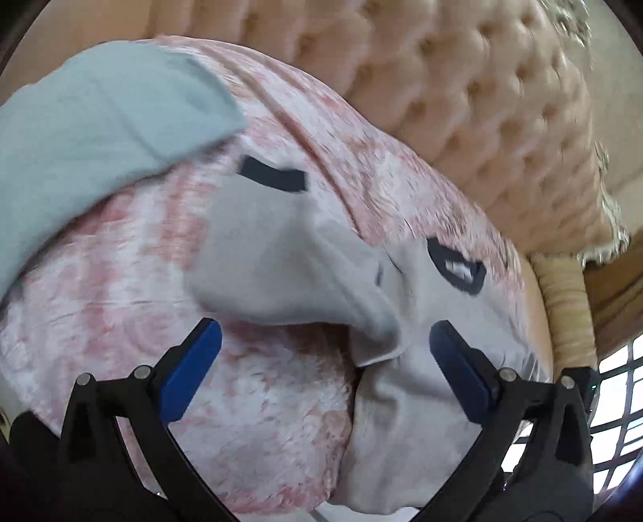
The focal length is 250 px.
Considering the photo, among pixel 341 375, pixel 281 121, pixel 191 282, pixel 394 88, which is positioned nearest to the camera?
pixel 191 282

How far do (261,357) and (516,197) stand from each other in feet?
2.365

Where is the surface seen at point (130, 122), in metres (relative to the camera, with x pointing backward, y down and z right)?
(-0.117, -0.098, -0.137)

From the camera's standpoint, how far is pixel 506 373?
0.057 metres

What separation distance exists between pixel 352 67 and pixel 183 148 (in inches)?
15.72

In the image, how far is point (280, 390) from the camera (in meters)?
0.149

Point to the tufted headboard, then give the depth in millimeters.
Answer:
(503, 121), 373 millimeters

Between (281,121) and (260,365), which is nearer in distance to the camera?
(260,365)

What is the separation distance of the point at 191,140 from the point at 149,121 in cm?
4.0

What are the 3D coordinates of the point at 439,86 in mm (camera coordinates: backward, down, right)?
(-362, -346, 235)

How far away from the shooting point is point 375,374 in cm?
17.8

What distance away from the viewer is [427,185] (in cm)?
42.4

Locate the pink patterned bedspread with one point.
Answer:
[261, 422]

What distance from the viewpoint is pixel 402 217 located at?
0.335 m

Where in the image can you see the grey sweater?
(423, 321)

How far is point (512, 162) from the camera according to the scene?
0.442 m

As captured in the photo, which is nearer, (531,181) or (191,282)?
(191,282)

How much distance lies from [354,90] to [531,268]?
87.3 centimetres

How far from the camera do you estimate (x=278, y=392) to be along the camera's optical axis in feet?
0.486

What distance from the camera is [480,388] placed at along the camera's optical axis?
58mm
